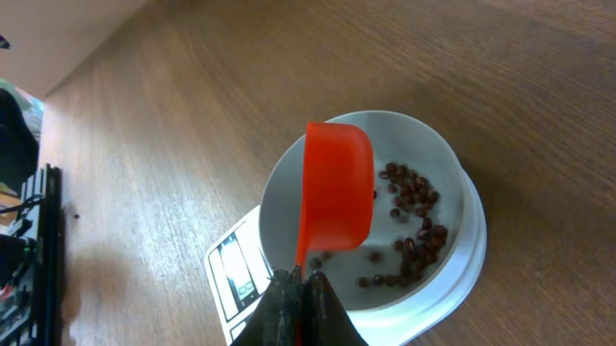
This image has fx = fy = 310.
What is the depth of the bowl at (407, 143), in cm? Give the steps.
Real size ≈ 11.0 cm
Opposite edges: (395, 304), (403, 114)
Size in the image = √((403 - 395)² + (304 - 114)²) = 190 px
Distance from the camera = focal length × real size / size in the image = 310 × 11.0 / 190 = 17.9 cm
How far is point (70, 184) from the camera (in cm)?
51.7
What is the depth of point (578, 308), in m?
0.18
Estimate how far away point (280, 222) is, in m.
0.20
